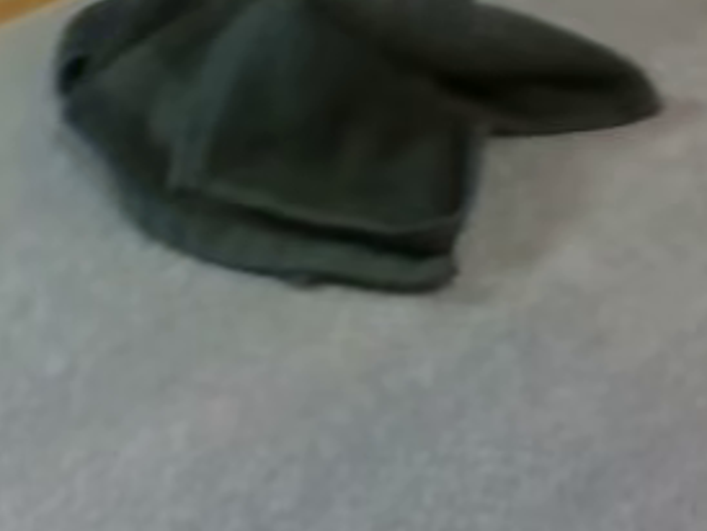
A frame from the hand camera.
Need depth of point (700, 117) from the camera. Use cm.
70.3 centimeters.
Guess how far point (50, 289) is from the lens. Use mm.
588 millimeters.
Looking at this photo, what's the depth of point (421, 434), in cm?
54.4 centimeters.
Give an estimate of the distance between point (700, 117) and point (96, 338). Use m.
0.294 meters.
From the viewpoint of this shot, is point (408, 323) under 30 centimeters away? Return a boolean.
False
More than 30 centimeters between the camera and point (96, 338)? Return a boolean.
True
